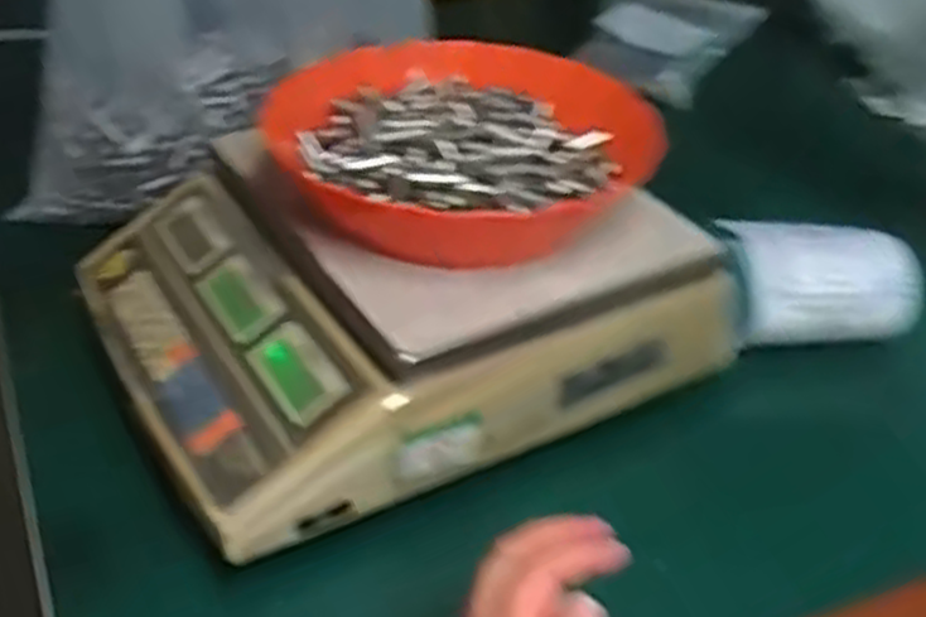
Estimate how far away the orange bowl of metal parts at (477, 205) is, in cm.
56.9
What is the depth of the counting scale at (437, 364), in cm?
58.7
